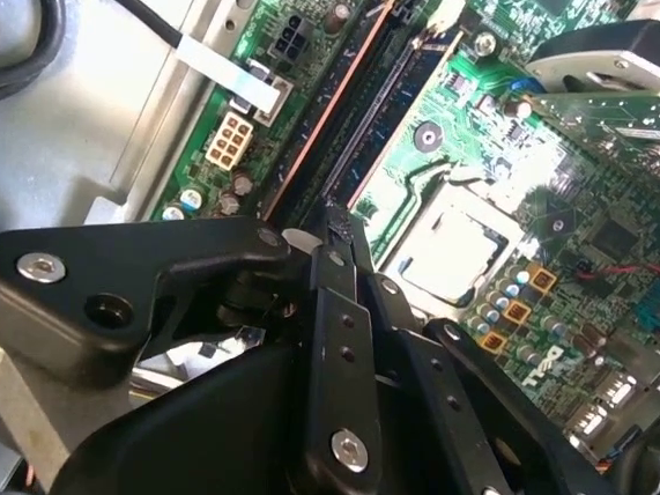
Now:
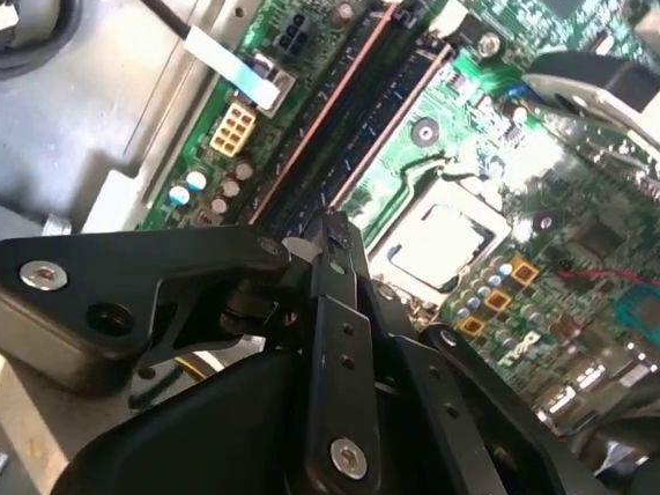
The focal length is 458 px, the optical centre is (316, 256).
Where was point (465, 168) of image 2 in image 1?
[471, 172]
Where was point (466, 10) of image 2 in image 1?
[464, 3]
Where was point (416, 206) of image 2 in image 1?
[425, 215]
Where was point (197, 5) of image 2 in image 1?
[184, 23]
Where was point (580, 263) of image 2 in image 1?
[597, 266]
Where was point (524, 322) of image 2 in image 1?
[545, 335]
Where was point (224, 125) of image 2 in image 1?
[220, 136]
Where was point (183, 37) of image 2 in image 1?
[174, 46]
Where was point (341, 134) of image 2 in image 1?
[343, 142]
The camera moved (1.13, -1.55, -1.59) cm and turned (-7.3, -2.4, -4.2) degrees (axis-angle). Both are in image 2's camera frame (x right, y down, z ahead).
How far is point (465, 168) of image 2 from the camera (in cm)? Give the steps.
In image 1: (471, 172)
Lens distortion: small
With the camera's turn undone = (471, 172) rotated by (7.3, 2.4, 4.2) degrees = (506, 121)
Shift in y = 121 - 168 = -47 px
Pixels from centre = 121 - 256 = -135 px
Depth = (focal length * move down - pixels from centre * move ahead) / shift = (458 * (-1.55) - (-135) * (-1.59)) / (-47) = (-709.9 - 214.65) / (-47) = -924.55 / (-47) = 19.7 cm
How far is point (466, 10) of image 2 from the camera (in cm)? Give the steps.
In image 1: (464, 3)
Lens distortion: small
With the camera's turn undone = (464, 3) rotated by (7.3, 2.4, 4.2) degrees = (521, -71)
Shift in y = -71 - 10 = -81 px
Pixels from centre = -71 - 256 = -327 px
Depth = (focal length * move down - pixels from centre * move ahead) / shift = (458 * (-1.55) - (-327) * (-1.59)) / (-81) = (-709.9 - 519.93) / (-81) = -1229.83 / (-81) = 15.2 cm
